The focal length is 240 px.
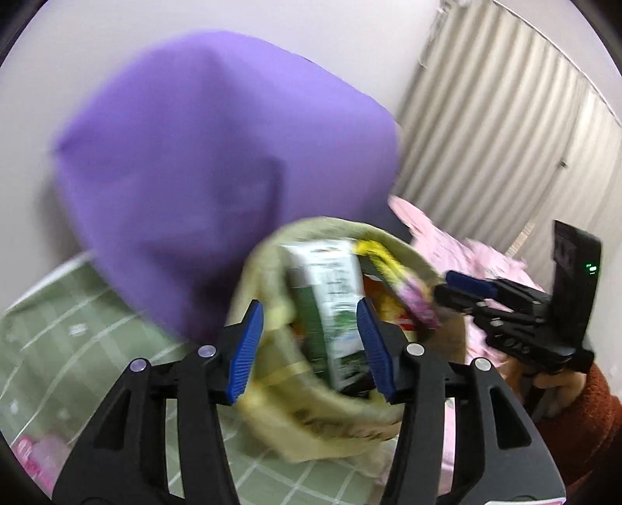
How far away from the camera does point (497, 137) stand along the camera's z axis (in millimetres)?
1223

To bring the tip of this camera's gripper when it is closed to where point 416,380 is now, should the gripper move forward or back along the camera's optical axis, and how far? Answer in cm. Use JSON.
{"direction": "back", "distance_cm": 7.1}

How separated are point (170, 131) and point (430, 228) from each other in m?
1.363

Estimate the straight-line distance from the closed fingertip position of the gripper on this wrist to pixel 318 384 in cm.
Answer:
6.3

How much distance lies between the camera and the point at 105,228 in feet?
0.470

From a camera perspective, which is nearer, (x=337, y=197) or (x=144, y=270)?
(x=144, y=270)

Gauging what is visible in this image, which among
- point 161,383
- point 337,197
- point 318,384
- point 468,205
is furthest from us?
point 468,205

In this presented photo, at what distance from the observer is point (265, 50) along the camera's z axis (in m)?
0.209

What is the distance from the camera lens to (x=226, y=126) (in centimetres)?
18.3

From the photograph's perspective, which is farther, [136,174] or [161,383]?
[136,174]

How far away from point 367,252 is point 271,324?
5.10 inches

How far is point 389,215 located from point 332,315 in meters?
0.952

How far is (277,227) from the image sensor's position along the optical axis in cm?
25.0

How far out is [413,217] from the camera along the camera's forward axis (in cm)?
122.0

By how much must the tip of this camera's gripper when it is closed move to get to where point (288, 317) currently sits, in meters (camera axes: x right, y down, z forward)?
(-0.015, 0.019, 0.058)

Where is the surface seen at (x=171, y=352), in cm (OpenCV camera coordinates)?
(-13.6, 10.3, 19.7)

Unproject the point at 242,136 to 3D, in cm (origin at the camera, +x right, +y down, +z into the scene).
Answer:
(-5.8, -10.3, 19.5)

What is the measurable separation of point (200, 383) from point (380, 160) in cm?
69.2

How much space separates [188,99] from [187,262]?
0.506ft

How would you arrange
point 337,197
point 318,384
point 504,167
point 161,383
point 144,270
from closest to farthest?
point 161,383 → point 318,384 → point 144,270 → point 337,197 → point 504,167

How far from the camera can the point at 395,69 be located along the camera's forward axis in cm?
112.1

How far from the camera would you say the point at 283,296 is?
0.191 metres

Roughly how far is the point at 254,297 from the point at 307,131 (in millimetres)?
196

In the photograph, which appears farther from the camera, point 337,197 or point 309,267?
point 337,197

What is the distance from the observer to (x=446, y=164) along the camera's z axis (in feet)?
5.279

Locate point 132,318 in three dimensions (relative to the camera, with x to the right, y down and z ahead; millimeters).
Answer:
(-171, 67, 182)

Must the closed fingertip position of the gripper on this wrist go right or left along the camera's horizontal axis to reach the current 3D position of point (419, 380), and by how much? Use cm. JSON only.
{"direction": "right", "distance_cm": 3.4}
